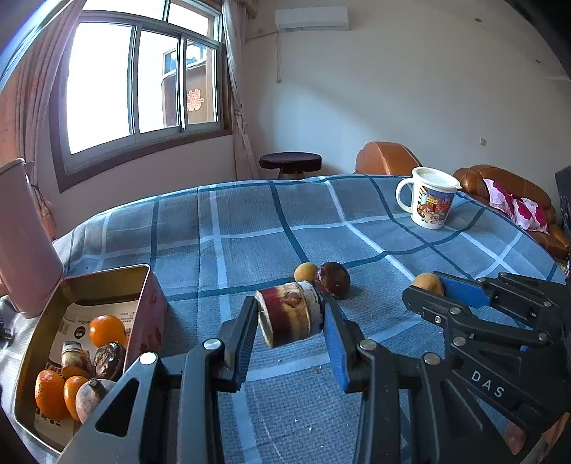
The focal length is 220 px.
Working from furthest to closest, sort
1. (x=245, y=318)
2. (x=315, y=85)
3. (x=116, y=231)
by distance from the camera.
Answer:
(x=315, y=85)
(x=116, y=231)
(x=245, y=318)

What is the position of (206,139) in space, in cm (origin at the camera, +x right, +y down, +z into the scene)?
(-73.1, -96.3, 172.9)

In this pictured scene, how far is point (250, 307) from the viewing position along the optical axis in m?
0.107

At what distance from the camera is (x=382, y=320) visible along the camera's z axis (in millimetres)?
191

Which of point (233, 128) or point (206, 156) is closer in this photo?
point (206, 156)

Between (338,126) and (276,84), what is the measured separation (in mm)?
876

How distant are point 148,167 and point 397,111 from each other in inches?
97.02

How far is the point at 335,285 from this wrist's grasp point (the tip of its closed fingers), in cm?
9.5

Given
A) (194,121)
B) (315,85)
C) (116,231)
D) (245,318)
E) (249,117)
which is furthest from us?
(249,117)

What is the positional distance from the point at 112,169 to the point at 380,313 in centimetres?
135.1

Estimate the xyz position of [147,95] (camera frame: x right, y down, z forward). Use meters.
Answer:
(-0.990, -1.070, 1.038)

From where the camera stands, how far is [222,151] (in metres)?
2.017

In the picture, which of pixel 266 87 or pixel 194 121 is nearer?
pixel 194 121

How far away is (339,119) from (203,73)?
62.11 inches

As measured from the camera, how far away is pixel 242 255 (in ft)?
0.934

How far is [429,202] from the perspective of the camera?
0.329 m

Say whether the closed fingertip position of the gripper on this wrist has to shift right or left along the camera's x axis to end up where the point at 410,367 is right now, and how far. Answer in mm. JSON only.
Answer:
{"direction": "right", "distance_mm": 48}

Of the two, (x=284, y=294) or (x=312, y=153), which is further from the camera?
(x=312, y=153)

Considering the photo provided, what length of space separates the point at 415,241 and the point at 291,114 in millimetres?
2398

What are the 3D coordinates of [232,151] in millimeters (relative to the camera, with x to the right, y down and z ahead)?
(-607, -1054, 2230)

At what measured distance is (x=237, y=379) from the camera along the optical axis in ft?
0.222

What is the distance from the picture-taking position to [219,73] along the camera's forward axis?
1.676 meters

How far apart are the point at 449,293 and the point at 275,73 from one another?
2709 mm

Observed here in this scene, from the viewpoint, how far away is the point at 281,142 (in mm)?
2389

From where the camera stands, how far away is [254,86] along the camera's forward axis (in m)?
2.049

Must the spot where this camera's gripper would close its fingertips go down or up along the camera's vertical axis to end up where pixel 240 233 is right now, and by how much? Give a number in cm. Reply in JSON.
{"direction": "up", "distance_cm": 5.3}

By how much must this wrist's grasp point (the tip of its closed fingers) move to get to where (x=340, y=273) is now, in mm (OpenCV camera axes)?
(55, -7, 91)
